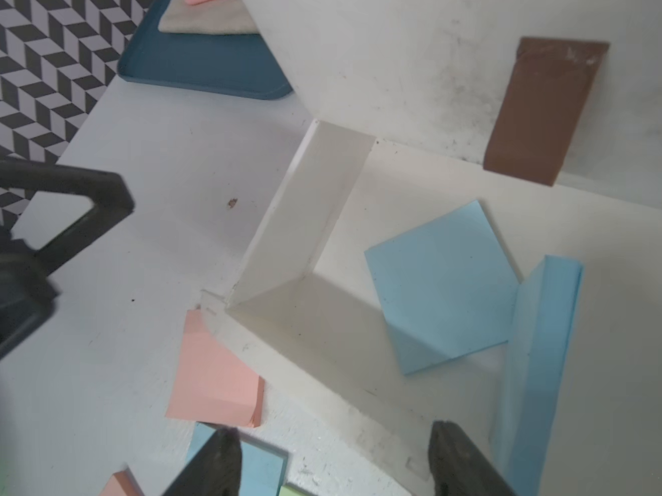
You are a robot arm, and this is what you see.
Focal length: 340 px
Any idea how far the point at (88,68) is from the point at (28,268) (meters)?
0.505 meters

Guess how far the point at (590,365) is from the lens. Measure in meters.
0.179 meters

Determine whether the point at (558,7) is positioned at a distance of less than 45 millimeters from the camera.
No

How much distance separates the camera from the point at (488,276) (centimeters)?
20.7 centimeters

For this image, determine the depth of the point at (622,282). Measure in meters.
0.186 meters

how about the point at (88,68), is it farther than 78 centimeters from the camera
No

